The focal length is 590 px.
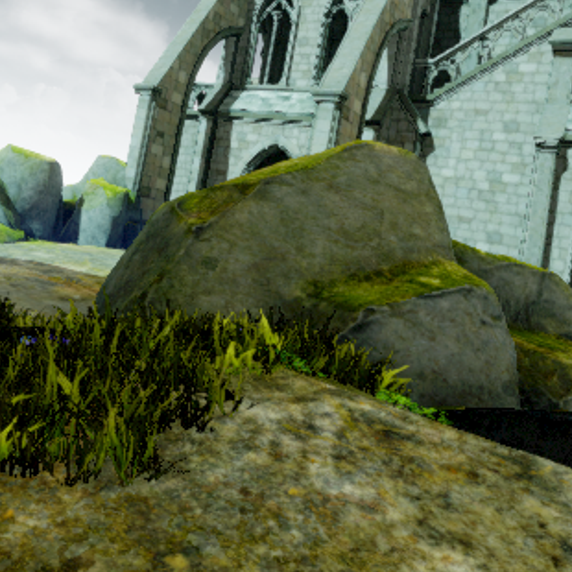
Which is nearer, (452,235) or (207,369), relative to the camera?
(207,369)

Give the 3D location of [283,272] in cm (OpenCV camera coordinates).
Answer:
(-8, -23, 803)

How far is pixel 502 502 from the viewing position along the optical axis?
316cm

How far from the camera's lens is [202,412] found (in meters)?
3.20

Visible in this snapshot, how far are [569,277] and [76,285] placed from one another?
14.5m

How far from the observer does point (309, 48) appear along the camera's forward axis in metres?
22.5

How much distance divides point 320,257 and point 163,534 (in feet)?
19.9

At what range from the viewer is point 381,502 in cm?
296

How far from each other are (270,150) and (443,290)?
1567cm

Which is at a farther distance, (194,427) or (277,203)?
(277,203)

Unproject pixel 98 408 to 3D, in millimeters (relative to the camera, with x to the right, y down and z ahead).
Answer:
(-1010, 637, 3197)

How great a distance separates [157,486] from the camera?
2809mm

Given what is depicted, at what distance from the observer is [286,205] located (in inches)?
336

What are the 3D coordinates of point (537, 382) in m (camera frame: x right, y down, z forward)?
(3.18, 1.13, 8.99)

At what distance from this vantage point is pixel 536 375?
29.8 feet

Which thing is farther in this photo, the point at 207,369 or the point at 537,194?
the point at 537,194

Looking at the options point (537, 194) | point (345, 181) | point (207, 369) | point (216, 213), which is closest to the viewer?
point (207, 369)

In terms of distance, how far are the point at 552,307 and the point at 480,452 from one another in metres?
8.57

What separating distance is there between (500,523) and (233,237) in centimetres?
549

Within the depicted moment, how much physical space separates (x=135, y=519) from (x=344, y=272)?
6.11m

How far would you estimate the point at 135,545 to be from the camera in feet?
7.98

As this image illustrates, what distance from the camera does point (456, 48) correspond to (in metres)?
20.7

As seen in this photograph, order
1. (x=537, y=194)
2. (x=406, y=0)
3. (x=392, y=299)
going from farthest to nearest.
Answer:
1. (x=406, y=0)
2. (x=537, y=194)
3. (x=392, y=299)
